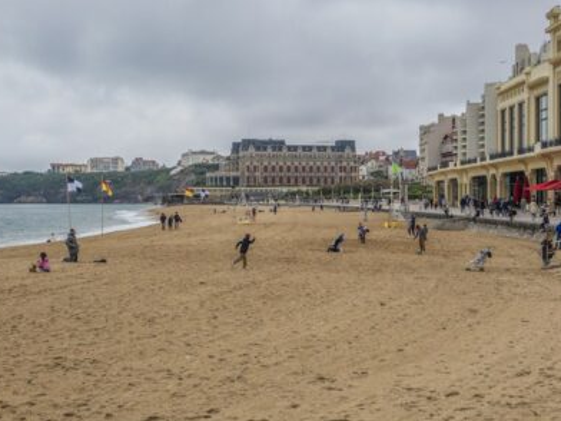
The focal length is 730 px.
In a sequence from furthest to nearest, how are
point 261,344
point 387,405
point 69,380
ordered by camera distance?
point 261,344
point 69,380
point 387,405

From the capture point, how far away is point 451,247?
3366cm

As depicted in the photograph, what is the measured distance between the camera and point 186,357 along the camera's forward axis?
38.6 ft

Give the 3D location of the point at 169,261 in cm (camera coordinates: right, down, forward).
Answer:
(-431, 198, 2860)

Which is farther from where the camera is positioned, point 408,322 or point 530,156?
point 530,156

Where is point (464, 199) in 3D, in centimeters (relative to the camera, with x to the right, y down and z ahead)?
(1567, -91, 6164)

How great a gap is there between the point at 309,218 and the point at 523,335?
58.1 meters

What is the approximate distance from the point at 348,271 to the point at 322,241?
1404cm

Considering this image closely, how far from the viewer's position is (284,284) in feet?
66.3

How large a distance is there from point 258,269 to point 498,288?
834cm

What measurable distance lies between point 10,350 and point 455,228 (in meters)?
38.3

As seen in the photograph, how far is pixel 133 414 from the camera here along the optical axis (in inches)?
351

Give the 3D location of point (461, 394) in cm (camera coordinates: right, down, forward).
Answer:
(231, 234, 926)

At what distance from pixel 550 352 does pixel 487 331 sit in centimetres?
187

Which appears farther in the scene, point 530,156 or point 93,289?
point 530,156

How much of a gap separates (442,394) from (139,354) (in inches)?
205

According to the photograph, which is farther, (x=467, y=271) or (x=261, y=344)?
(x=467, y=271)

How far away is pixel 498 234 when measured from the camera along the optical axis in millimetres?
40601

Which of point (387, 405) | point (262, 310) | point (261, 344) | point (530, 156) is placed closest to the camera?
point (387, 405)

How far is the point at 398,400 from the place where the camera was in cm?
916

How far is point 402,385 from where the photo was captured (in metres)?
9.81

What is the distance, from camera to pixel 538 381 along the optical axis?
971 cm

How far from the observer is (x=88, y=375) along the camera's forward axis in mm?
10762
